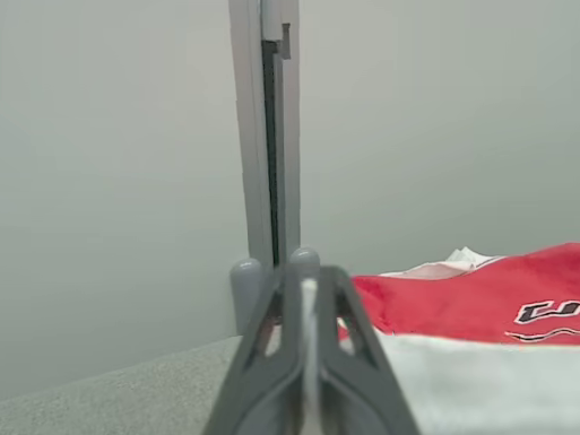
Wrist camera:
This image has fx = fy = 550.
The segment joining the grey metal post @ (249,38) and the surface at (320,139) has a length of 135 millimeters.
In camera coordinates, the grey metal post @ (249,38) has a depth of 561 millimeters.
Of the surface at (123,294) and the surface at (46,420), the one with the larger depth is the surface at (123,294).
In this photo, of the surface at (435,312) and the surface at (477,0), the one closer to the camera is the surface at (435,312).
The camera's distance to the surface at (130,341) comes out to 649 millimeters.
The estimated depth of the surface at (198,49) from the camera is 547 millimeters.
The surface at (320,139) has a depth from the camera of 629 millimeters.
